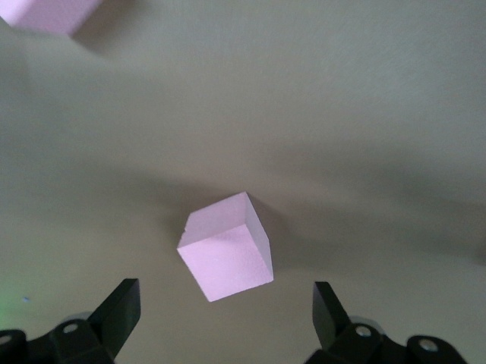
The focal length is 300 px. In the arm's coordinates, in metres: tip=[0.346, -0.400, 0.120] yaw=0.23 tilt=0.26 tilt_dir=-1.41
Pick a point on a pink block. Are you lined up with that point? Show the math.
Pink block: at (223, 248)
Where the gripper would land: (233, 236)
Gap right in the picture ≈ -0.009 m
Gap up in the picture ≈ -0.010 m
Picture right, in the arm's axes = (cos(yaw), sin(yaw)) = (cos(0.23), sin(0.23)) = (0.974, 0.228)
Picture up, in the arm's axes = (-sin(yaw), cos(yaw)) = (-0.228, 0.974)
Move = gap right × picture right + gap up × picture up = -0.009 × (0.974, 0.228) + (-0.010) × (-0.228, 0.974) = (-0.006, -0.012) m
Target = tip + move = (0.346, -0.400) + (-0.006, -0.012) = (0.340, -0.412) m
Distance to move = √((-0.006)² + (-0.012)²) = 0.013 m
Lined up (within 0.02 m)? 0.013 < 0.02, so yes
